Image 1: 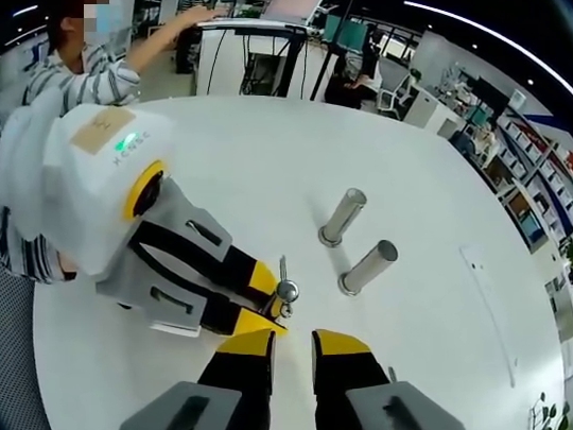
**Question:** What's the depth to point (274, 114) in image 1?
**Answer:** approx. 401 mm

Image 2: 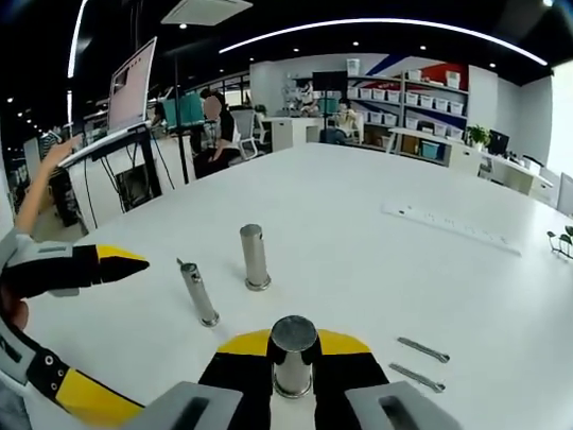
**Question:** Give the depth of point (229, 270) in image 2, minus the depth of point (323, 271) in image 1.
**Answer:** 35 mm

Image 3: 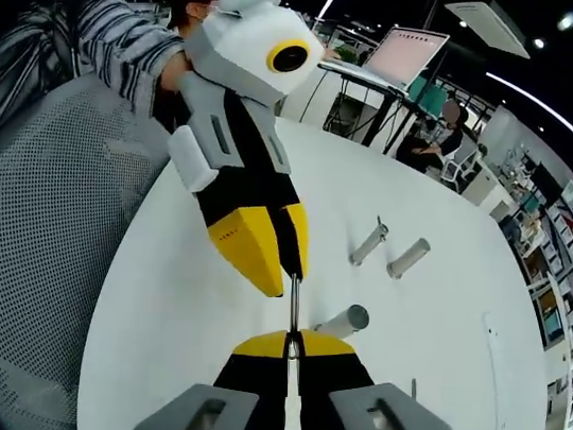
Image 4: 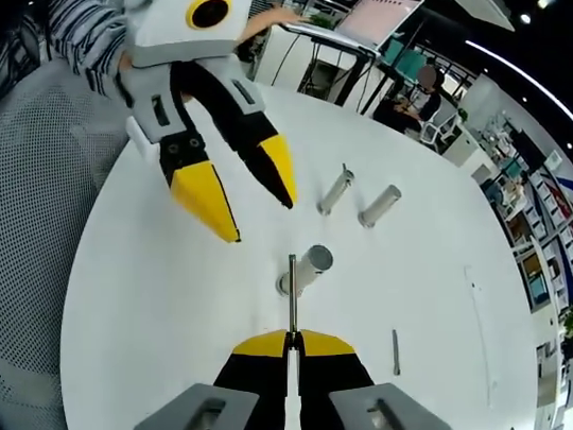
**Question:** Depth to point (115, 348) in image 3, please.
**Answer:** approx. 117 mm

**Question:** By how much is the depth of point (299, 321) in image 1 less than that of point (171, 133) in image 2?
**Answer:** 1513 mm

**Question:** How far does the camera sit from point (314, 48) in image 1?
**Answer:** approx. 1549 mm

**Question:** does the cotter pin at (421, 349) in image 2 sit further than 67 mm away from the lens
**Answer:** yes

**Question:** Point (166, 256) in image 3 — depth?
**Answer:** approx. 193 mm

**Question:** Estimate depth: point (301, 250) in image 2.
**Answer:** approx. 275 mm

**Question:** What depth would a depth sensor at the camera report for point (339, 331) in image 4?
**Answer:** approx. 185 mm

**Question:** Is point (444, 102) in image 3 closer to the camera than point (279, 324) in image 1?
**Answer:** no

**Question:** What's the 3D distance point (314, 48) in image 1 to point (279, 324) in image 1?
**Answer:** approx. 2091 mm

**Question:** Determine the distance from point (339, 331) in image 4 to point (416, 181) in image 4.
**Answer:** approx. 389 mm

